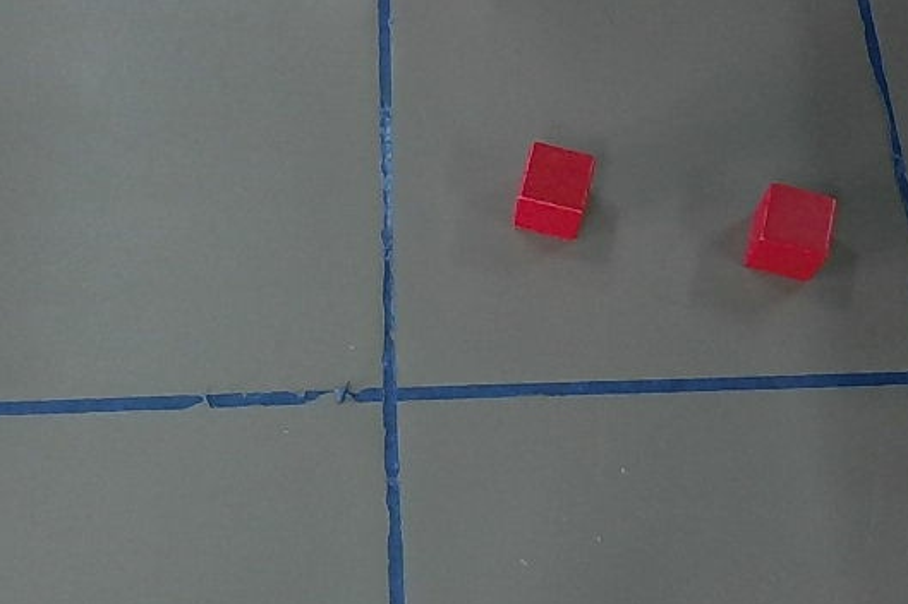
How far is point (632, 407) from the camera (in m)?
0.842
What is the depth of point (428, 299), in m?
0.866
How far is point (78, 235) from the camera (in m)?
0.876
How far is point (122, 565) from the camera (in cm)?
78.1
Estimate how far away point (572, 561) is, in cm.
79.3
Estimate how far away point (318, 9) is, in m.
0.970
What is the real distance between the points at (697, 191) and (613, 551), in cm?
28.6
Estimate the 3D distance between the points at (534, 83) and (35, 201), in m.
0.393
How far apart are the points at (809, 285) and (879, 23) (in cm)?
25.6
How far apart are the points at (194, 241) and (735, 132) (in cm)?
42.5
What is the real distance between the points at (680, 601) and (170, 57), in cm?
56.1
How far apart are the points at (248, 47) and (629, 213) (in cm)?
33.2
